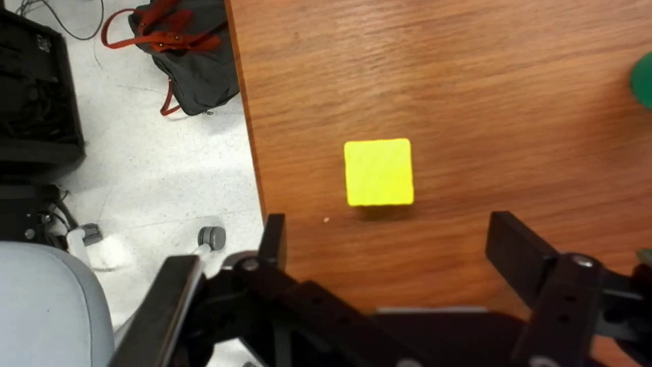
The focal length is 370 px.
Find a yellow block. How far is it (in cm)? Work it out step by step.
Location: (377, 158)
Edges: (345, 174), (411, 171)
Size in pixels = √((411 − 345)² + (174 − 171)²) = 66 px
Actual size ≈ 3.0 cm
Depth = focal length × actual size / size in pixels = 370 × 3.0 / 66 = 16.8 cm
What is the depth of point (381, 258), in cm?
20.6
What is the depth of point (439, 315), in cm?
9.5
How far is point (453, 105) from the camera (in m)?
0.20
